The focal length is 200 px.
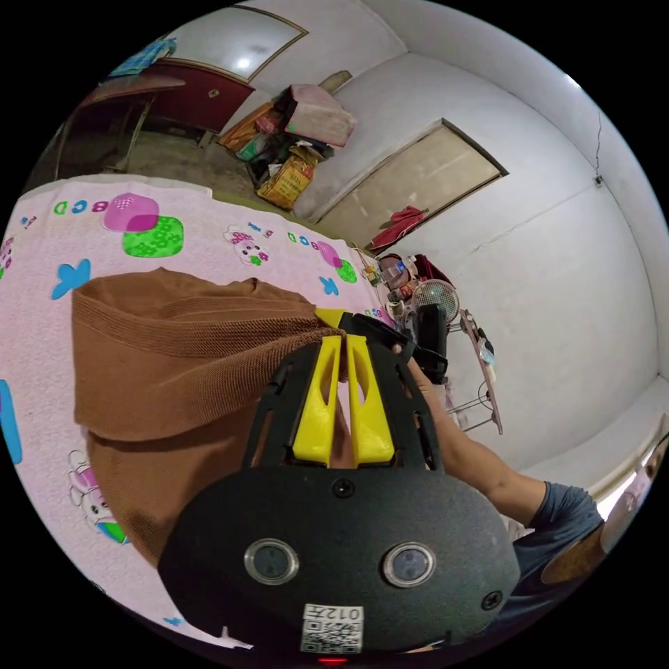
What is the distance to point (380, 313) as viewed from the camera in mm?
957

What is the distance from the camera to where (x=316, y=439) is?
66 millimetres

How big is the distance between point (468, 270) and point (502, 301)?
36.7 centimetres

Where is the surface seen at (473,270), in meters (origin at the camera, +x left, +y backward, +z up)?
(-1.084, -1.303, 0.557)

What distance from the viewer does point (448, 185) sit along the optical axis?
1.269 m

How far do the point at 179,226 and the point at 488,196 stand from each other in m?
1.992

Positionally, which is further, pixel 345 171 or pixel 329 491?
pixel 345 171

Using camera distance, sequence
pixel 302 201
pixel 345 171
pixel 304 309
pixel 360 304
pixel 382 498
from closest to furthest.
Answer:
1. pixel 382 498
2. pixel 304 309
3. pixel 360 304
4. pixel 345 171
5. pixel 302 201

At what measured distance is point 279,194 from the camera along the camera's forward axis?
1.856 m

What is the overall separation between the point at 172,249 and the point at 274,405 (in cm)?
44.1

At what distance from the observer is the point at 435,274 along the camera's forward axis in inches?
57.10

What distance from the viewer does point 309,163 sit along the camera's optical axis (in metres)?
1.725

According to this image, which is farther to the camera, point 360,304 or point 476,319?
point 476,319

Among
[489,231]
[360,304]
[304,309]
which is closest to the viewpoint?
[304,309]

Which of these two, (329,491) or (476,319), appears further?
(476,319)

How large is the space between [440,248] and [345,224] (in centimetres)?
105.4

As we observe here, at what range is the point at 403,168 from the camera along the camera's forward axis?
146.4cm

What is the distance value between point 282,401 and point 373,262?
126.0 cm

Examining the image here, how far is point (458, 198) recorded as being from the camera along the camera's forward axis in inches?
49.22

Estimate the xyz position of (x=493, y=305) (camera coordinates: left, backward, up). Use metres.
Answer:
(-1.223, -1.260, 0.268)

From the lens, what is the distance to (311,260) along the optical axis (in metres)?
0.673

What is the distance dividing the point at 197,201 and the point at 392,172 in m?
2.002

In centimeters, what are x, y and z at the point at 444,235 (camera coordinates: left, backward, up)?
(-89.2, -138.7, 87.4)
